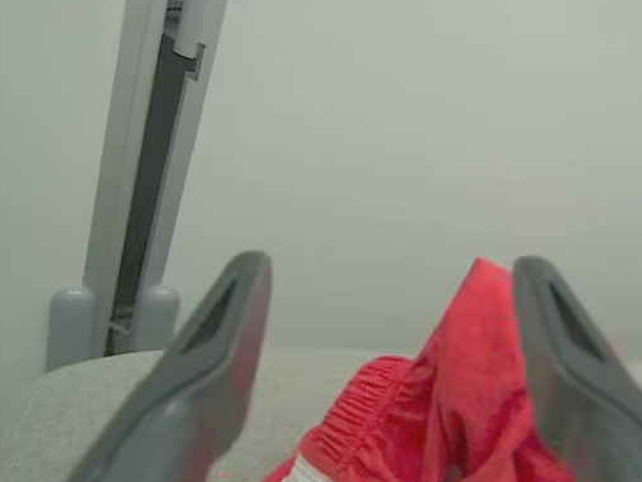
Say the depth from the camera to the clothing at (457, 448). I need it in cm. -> That's 18.6 cm.
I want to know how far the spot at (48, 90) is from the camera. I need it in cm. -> It's 54.7 cm away.
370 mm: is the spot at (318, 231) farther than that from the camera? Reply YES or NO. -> YES
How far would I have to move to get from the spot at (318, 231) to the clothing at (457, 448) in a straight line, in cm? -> Approximately 52.2 cm.
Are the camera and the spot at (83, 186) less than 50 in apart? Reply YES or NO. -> YES
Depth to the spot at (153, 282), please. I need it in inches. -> 26.5 in.
